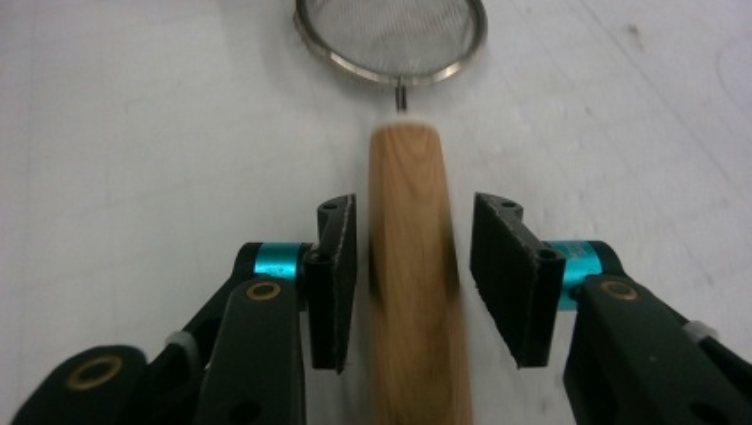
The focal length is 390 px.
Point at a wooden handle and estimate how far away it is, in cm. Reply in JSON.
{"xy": [419, 367], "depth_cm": 7.6}
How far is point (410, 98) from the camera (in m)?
0.142
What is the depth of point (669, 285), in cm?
11.4
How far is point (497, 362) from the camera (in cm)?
10.3
